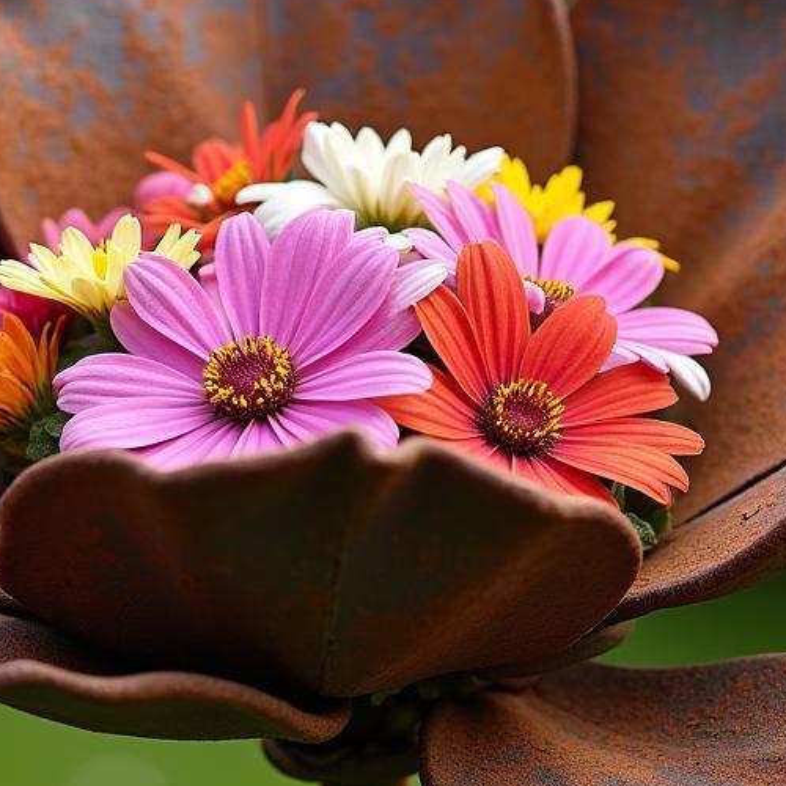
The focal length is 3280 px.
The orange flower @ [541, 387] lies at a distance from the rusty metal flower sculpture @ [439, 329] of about 21 mm.
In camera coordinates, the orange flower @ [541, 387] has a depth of 581 mm.
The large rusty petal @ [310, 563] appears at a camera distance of 528 mm.
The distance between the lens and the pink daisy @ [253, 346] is 578 mm.
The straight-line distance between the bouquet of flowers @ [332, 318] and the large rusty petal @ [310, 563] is 65 mm.
